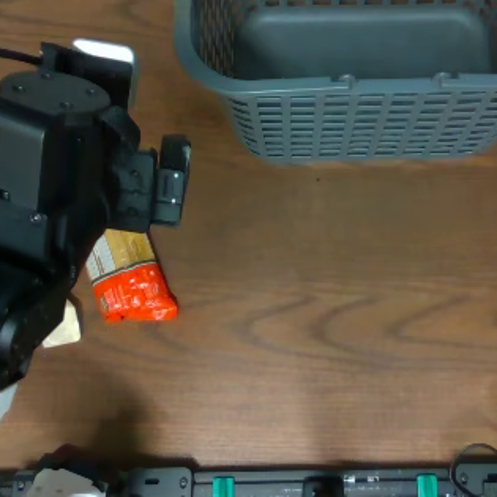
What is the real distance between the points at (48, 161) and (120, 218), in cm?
15.3
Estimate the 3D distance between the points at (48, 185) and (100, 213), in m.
0.08
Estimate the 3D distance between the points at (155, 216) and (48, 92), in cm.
17.2
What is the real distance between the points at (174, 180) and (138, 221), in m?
0.04
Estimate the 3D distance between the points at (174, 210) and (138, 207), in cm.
3.2
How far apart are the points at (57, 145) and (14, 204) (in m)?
0.04
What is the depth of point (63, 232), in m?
0.40
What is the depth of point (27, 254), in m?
0.39
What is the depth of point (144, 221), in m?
0.52
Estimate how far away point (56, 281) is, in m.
0.38
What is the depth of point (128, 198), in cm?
51.1
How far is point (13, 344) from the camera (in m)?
0.35
